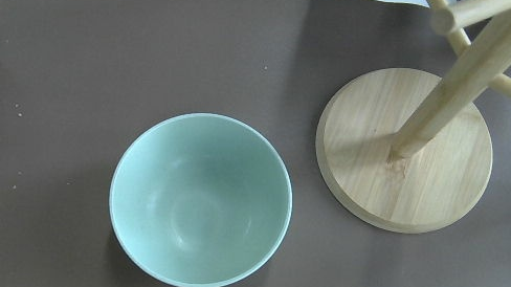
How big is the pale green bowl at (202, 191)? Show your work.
Actual span ~ 13.3 cm
Edges: (137, 264), (263, 138)
Apparent span = sqrt((263 - 137)**2 + (264 - 138)**2) = 178 px
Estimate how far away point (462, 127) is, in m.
0.418
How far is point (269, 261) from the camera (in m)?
0.400
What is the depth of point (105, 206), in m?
0.413
